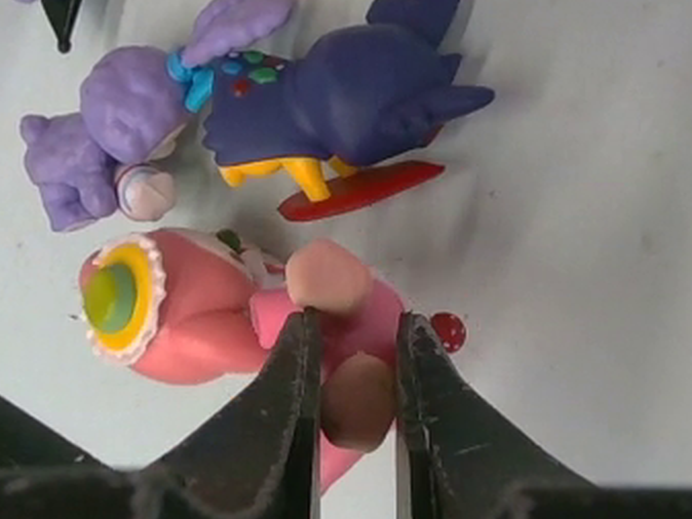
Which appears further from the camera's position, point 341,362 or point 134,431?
point 134,431

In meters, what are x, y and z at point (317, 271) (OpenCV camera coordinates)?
(-0.005, 0.002, 0.146)

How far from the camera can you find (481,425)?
0.300 ft

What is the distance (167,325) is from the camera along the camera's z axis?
19.1cm

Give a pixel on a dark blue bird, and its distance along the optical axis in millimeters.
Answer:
(339, 99), 186 millimeters

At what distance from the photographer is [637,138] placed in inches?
7.41

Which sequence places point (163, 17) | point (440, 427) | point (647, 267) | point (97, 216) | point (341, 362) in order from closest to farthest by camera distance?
1. point (440, 427)
2. point (341, 362)
3. point (647, 267)
4. point (97, 216)
5. point (163, 17)

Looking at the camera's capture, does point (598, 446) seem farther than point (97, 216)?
No

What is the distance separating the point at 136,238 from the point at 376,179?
6.0 centimetres

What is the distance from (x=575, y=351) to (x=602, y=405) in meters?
0.01

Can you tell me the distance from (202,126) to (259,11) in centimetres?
5.7

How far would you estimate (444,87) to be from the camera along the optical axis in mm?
180

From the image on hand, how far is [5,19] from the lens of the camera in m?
0.28

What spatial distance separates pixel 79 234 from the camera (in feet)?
0.90

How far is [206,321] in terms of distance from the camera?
0.633ft

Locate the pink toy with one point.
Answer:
(198, 316)

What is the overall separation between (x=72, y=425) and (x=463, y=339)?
0.16 metres

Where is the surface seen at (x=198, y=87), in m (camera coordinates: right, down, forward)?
(-0.039, -0.045, 0.211)

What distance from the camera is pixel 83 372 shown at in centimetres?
28.1
